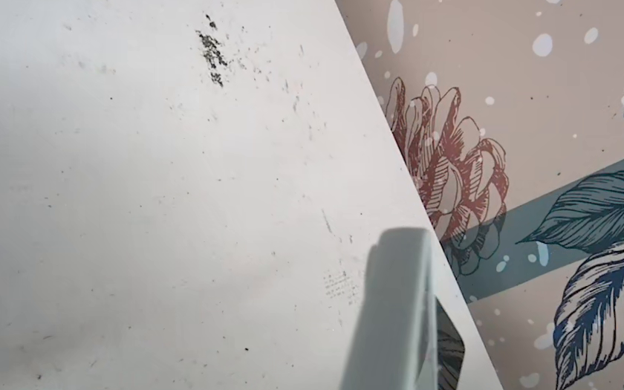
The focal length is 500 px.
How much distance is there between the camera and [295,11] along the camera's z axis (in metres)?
0.565

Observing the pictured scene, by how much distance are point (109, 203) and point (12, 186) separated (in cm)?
4.9

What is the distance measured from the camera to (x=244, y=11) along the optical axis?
0.482m

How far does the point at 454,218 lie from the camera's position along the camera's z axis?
67.0 cm

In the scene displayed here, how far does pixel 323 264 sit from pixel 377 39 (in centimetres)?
40.2

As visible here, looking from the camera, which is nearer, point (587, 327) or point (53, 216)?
point (53, 216)

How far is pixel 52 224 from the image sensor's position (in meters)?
0.256

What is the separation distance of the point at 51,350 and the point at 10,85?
0.131m

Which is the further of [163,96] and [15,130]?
[163,96]

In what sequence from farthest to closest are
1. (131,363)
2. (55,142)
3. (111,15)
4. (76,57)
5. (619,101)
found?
(619,101), (111,15), (76,57), (55,142), (131,363)

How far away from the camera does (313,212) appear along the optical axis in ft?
1.419

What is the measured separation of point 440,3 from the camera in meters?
0.652

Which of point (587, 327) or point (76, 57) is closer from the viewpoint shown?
point (76, 57)

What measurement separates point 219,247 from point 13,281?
127 millimetres

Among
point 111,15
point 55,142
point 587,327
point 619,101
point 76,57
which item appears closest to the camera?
point 55,142

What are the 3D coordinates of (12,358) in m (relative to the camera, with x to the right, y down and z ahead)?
(-0.126, 0.065, 0.218)

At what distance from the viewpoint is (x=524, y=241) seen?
61.5 centimetres

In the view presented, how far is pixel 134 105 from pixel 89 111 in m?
0.033

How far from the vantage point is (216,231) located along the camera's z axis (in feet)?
1.110

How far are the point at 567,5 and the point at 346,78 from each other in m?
0.263

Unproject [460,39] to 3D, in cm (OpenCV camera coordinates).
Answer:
(19.2, -18.6, 64.0)

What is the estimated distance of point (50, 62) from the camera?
0.295 m

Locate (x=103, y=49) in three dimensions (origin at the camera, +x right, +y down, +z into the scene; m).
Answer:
(-0.132, -0.086, 0.330)
